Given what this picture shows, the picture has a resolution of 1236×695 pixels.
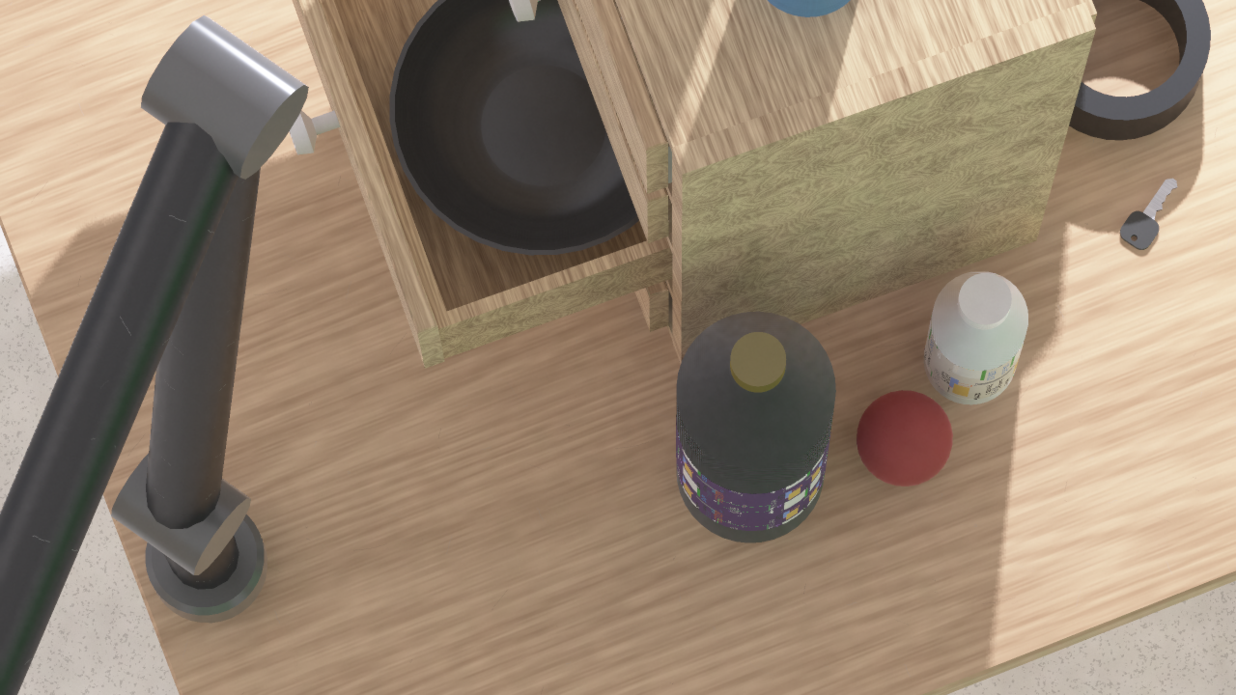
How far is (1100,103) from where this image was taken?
10.529ft

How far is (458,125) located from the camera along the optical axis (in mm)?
3118

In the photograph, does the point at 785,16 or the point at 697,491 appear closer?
the point at 785,16

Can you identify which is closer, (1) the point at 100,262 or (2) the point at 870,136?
(2) the point at 870,136

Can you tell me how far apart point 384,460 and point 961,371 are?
0.35 meters

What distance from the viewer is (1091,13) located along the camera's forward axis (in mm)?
2787

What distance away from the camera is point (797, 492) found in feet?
10.14

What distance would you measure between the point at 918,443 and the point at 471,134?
318 millimetres

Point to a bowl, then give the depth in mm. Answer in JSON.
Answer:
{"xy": [506, 130], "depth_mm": 3119}

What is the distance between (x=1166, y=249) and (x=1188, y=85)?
101 millimetres

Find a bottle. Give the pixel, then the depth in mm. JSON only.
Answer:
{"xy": [975, 337], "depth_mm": 3090}

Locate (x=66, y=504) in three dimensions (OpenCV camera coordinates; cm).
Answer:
(-25.5, 7.2, 250.4)

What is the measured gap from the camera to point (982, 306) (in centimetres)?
306.7

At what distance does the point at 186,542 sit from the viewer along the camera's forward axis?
299.6 cm

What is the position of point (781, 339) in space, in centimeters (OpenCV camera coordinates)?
(8.9, -0.4, 295.4)

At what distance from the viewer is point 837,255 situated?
3085 mm

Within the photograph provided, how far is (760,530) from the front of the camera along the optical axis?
316.5cm

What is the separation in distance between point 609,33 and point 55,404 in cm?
43.5

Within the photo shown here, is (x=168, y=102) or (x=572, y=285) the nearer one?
(x=168, y=102)
